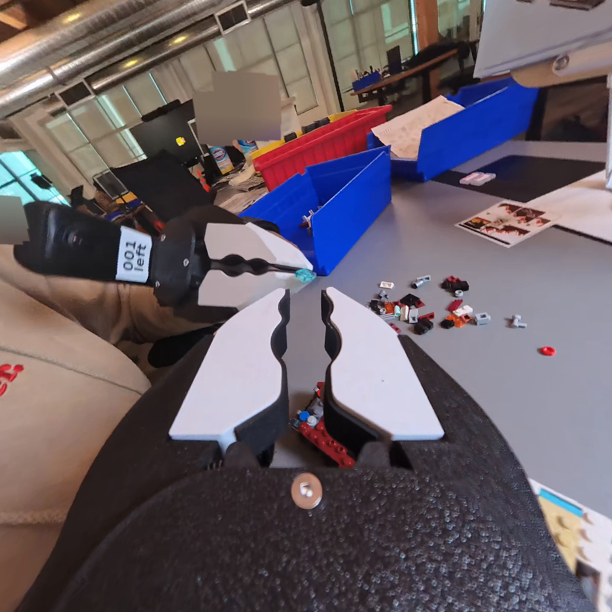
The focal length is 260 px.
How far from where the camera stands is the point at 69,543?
0.151 ft

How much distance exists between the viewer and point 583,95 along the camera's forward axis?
92.48 inches

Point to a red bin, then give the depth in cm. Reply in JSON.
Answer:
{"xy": [318, 145], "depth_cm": 74.6}

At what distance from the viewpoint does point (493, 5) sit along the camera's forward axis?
0.288 meters

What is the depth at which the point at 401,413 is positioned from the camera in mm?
68

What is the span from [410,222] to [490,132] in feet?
1.015

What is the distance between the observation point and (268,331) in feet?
0.317

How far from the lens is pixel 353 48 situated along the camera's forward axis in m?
4.996

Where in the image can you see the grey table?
[467,383]

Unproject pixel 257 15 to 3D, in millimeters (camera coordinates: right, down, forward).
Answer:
(-890, -5336, 4809)

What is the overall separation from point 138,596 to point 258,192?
3.489 feet

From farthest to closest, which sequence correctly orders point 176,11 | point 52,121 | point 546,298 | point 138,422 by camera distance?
point 52,121, point 176,11, point 546,298, point 138,422

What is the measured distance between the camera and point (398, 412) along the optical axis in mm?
68

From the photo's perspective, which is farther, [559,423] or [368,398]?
[559,423]

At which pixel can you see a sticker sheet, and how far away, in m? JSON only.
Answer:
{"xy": [504, 226], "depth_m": 0.351}

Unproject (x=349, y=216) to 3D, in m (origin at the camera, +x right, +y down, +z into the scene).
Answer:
(0.071, -0.147, 0.427)

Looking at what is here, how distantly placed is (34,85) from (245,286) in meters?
6.290

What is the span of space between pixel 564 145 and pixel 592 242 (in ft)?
1.064

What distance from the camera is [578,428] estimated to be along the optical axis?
0.167 metres

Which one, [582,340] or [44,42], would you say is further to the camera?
[44,42]
